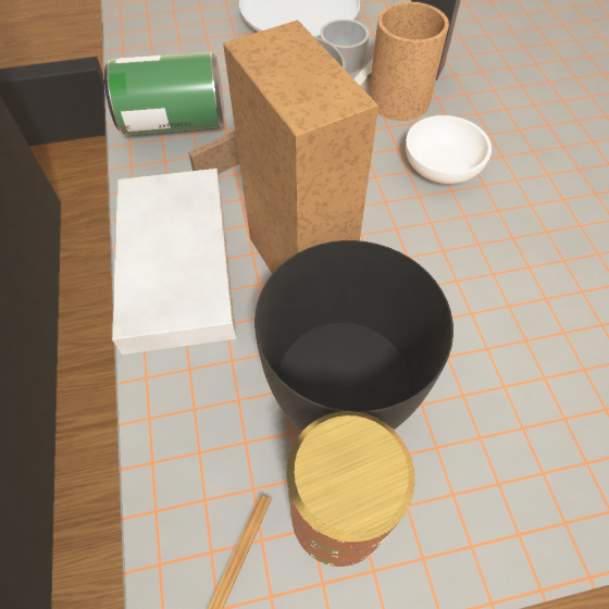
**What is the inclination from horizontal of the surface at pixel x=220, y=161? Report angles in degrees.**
90

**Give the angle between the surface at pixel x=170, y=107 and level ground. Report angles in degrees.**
73

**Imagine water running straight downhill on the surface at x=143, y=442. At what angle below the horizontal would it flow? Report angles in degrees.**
0

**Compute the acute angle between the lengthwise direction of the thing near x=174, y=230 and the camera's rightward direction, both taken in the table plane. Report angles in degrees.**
81

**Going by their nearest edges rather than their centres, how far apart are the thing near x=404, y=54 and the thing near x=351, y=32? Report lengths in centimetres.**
3

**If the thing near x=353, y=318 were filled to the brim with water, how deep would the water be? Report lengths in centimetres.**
10

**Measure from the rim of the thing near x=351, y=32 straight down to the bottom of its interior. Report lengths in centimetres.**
3

